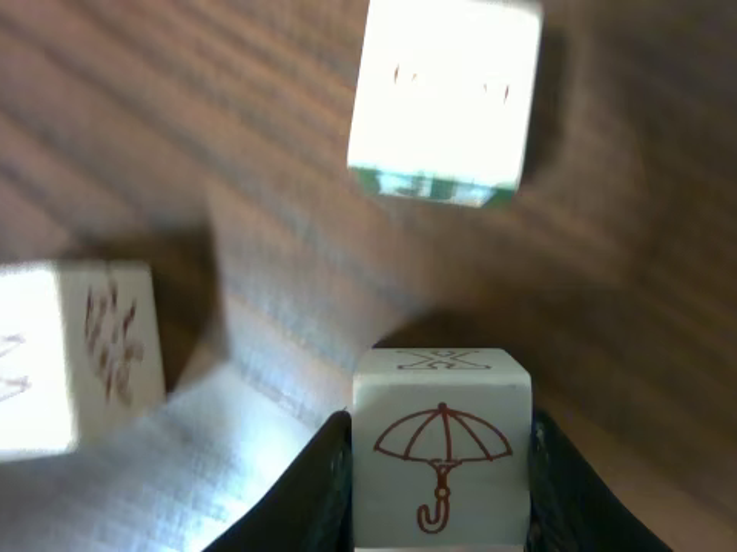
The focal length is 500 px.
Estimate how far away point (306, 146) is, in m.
0.112
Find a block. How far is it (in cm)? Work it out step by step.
Location: (54, 350)
Endpoints: (37, 264), (58, 453)
Apparent size = sqrt((58 - 37)**2 + (453 - 264)**2) = 190 px
Physical size ~ 3.1 cm
Distance = focal length * physical size / apparent size = 500 * 3.1 / 190 = 8.2 cm
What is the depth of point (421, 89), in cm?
8.3
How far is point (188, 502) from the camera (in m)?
0.112
